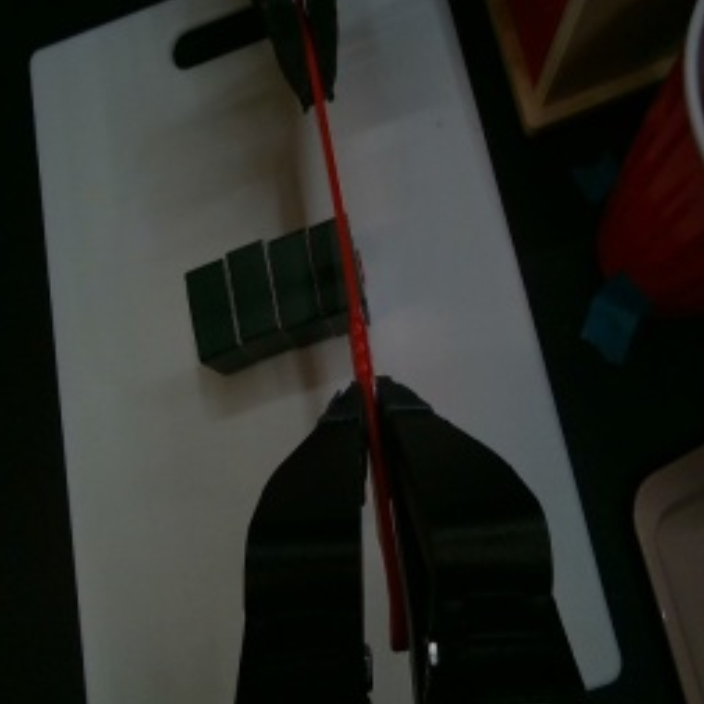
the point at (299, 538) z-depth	7.3 centimeters
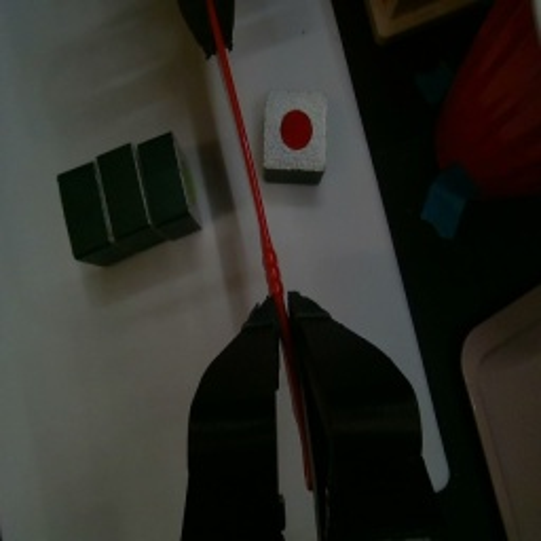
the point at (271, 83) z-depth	19.6 centimeters
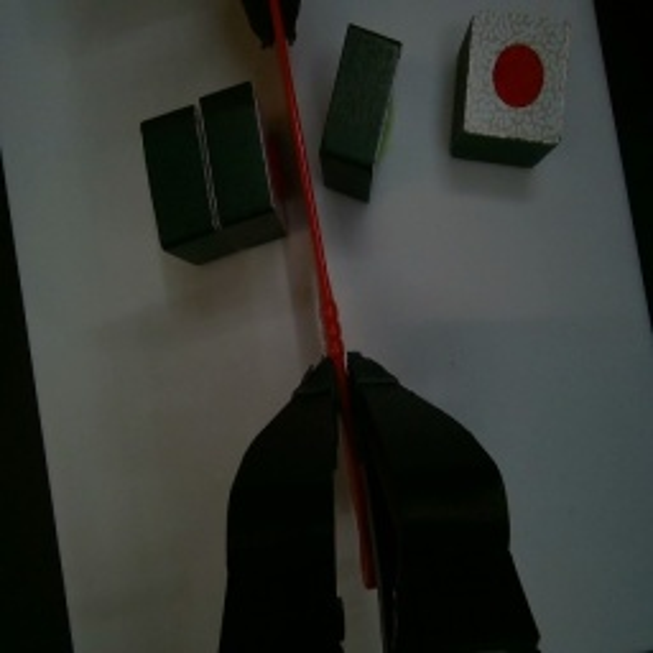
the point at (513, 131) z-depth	13.2 centimeters
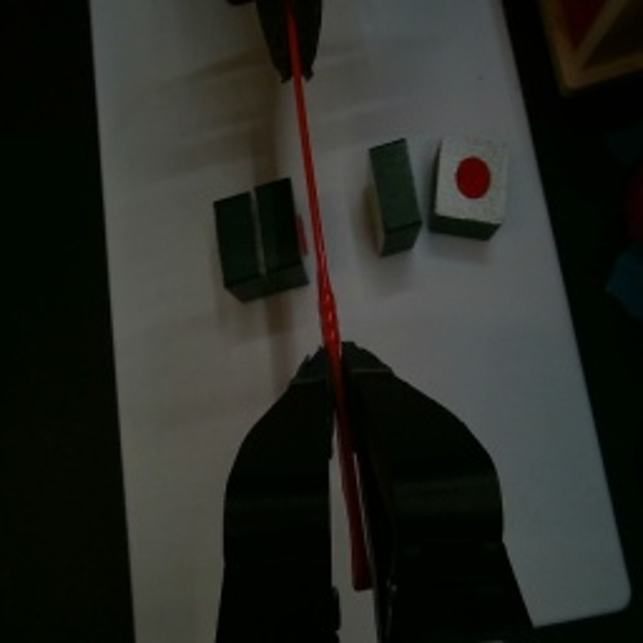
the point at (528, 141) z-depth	21.3 centimeters
